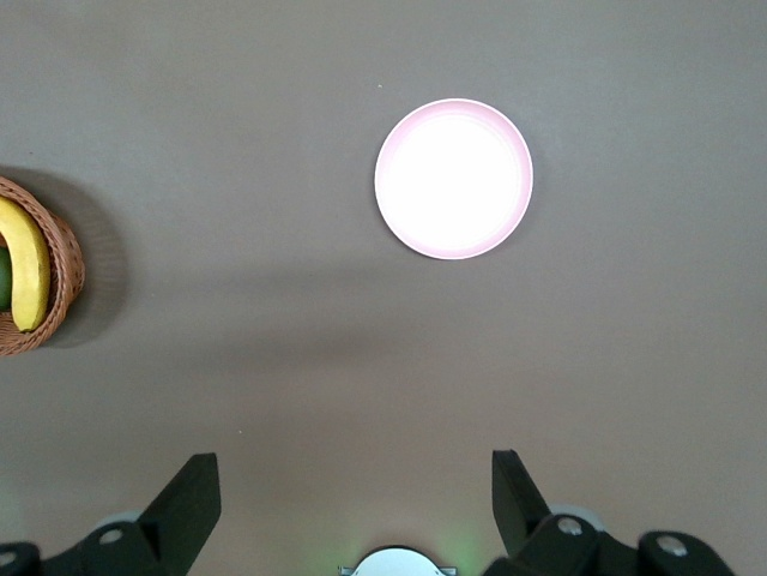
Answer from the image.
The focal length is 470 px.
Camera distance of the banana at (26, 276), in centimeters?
Around 59.8 cm
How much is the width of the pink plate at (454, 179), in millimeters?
Around 198 mm
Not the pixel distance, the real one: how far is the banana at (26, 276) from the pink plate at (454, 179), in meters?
Around 0.569 m
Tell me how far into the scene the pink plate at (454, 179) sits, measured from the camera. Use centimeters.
Around 59.1 cm
